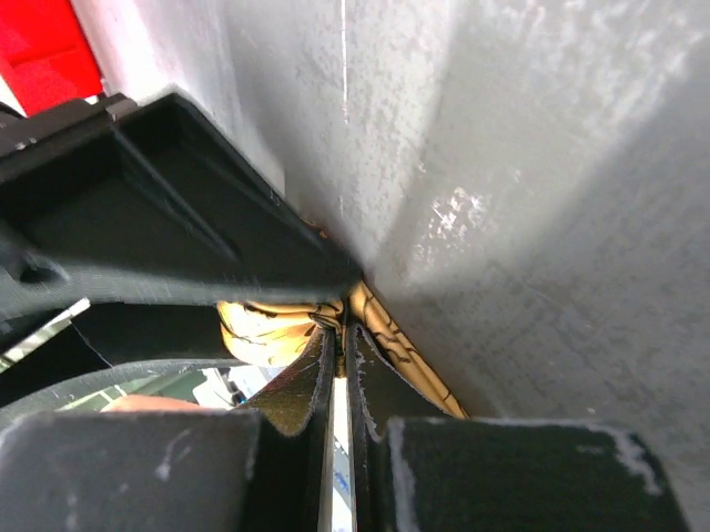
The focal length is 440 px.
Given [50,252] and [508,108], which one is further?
[50,252]

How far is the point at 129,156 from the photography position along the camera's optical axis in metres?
0.12

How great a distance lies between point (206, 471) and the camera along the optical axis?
1.23 inches

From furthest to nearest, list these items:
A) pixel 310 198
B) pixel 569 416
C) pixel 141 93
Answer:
pixel 141 93
pixel 310 198
pixel 569 416

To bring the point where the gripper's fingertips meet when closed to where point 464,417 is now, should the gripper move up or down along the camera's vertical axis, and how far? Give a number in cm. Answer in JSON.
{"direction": "down", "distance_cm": 2.1}

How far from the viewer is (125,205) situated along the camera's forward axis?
4.80 inches

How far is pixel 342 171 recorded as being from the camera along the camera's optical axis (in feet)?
0.37

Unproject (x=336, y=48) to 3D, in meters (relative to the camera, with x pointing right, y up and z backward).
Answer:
(-0.004, 0.046, -0.090)

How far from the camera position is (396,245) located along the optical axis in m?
0.11

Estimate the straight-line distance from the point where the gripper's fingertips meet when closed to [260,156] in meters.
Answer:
0.07

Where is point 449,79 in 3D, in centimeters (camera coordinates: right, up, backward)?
(1.5, 3.0, -6.9)

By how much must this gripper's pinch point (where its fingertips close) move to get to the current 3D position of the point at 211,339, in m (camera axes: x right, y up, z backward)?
(-0.048, -0.005, -0.007)

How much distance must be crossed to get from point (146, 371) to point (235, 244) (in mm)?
69

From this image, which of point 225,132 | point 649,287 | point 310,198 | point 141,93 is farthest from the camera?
point 141,93

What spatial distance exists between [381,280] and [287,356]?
0.04 m

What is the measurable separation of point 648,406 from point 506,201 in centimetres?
3.9

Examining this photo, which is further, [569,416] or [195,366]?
[195,366]

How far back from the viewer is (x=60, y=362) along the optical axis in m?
0.14

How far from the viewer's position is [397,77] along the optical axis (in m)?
0.08

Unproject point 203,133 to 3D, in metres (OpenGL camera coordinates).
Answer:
(-0.047, 0.042, -0.133)

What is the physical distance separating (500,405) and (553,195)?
0.06m

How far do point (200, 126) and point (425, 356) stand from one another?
0.10 metres

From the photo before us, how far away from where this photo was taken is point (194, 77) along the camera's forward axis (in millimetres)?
180

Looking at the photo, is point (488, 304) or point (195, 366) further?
point (195, 366)

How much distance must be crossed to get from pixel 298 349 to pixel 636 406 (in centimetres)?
9.8

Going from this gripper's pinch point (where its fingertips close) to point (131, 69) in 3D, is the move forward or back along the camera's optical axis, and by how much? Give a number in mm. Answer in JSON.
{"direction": "forward", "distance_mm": 139}

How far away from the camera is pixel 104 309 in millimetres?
156
